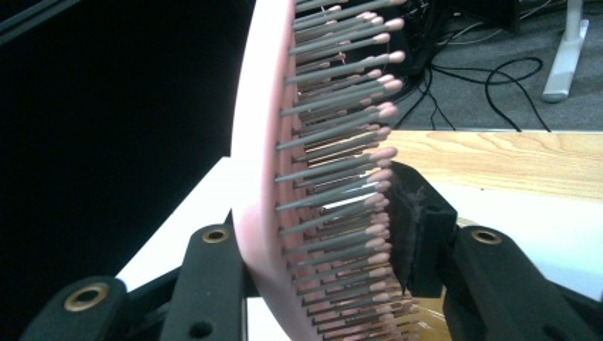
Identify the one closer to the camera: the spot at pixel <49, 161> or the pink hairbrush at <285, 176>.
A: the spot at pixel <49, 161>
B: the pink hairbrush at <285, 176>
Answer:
B
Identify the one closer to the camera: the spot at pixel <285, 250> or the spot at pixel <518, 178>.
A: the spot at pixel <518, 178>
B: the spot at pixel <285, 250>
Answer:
B
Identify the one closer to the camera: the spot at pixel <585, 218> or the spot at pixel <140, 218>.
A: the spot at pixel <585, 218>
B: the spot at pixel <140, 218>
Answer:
A
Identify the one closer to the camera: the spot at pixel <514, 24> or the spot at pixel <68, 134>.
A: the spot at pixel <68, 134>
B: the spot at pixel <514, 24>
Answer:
A
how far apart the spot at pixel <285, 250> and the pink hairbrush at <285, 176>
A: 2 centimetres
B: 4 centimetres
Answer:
A
